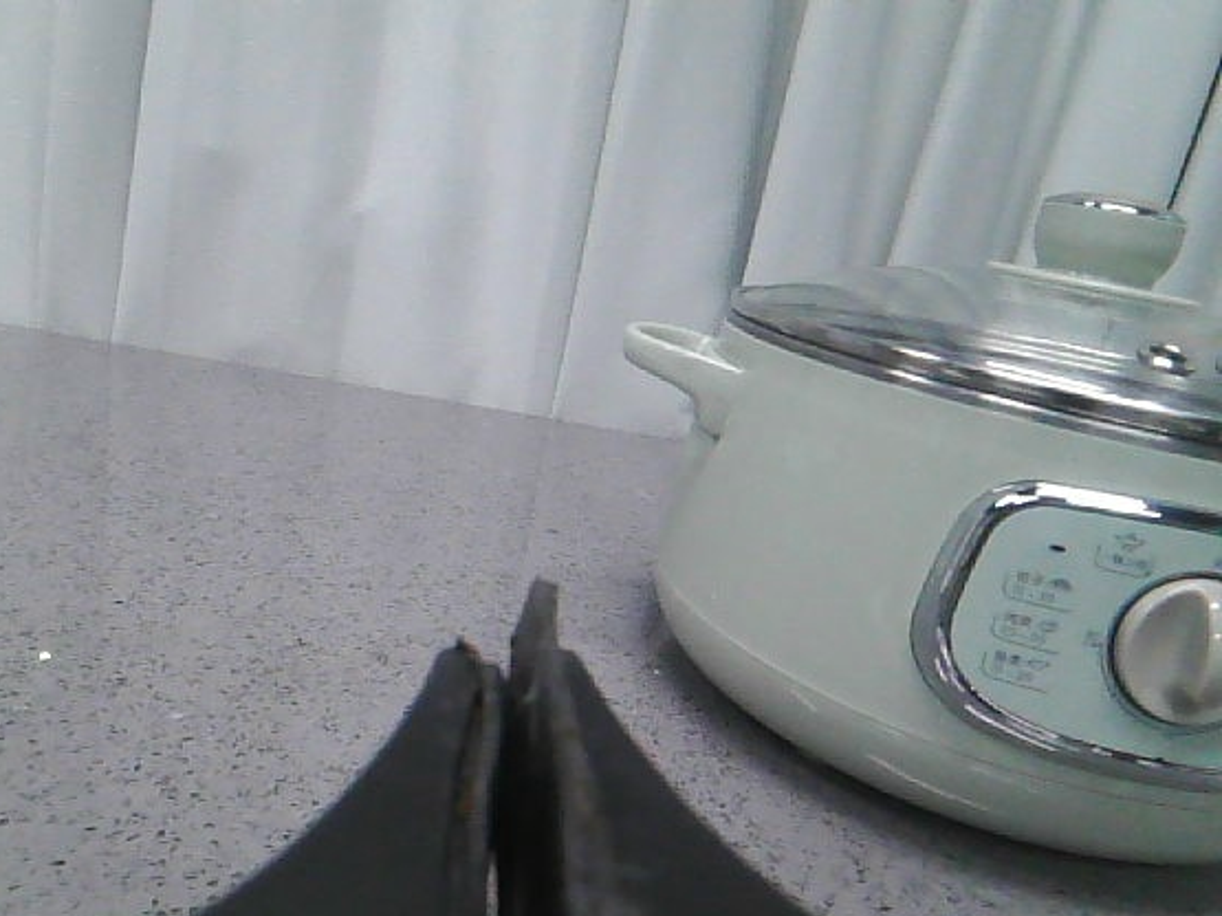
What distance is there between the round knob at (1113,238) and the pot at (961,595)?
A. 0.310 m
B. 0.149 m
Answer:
B.
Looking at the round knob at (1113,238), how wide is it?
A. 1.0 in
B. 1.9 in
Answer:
A.
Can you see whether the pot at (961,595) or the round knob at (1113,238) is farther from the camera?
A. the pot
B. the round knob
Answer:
B.
